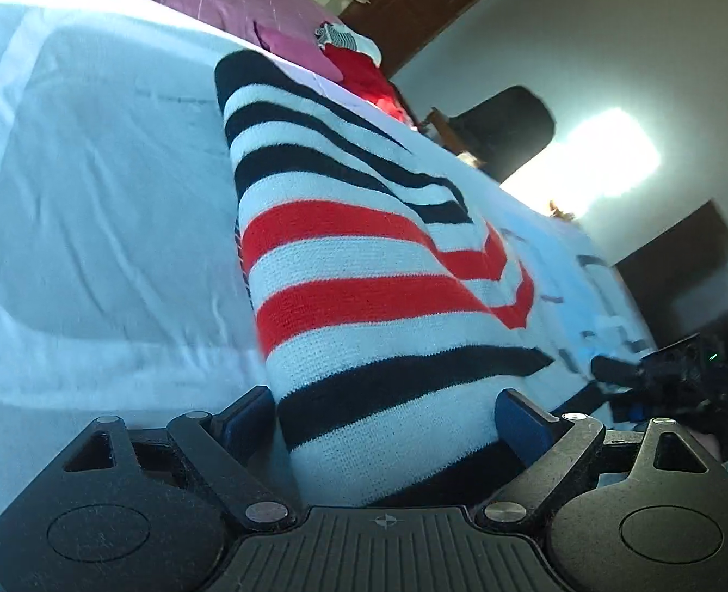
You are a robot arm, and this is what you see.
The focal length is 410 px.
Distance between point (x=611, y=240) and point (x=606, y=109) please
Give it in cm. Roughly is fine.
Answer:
92 centimeters
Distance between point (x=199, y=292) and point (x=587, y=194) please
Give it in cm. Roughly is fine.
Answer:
275 centimeters
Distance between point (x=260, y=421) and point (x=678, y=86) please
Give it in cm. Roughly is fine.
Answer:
304 centimeters
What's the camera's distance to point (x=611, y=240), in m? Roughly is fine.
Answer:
Its depth is about 2.25 meters.
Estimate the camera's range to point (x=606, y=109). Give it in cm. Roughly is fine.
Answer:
Roughly 219 centimeters.
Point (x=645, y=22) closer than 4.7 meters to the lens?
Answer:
Yes
